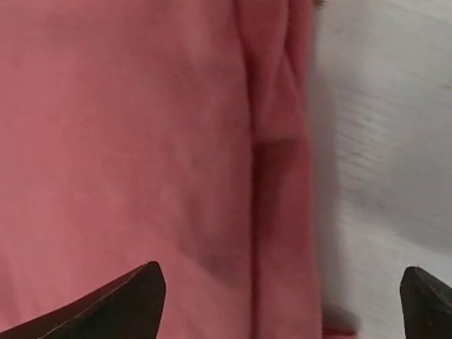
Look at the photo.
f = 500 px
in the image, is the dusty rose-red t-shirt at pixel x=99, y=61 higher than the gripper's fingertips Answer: Yes.
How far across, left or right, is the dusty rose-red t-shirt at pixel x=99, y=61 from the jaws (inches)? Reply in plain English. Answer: For the fingers to line up with the dusty rose-red t-shirt, the hand should shift 2 in to the left.
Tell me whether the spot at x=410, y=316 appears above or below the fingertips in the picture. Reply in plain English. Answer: In the picture, the spot at x=410, y=316 is below the fingertips.
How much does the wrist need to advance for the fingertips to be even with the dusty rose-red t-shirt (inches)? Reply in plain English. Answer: Along where the gripper points, the separation between its tips and the dusty rose-red t-shirt is 2 in.
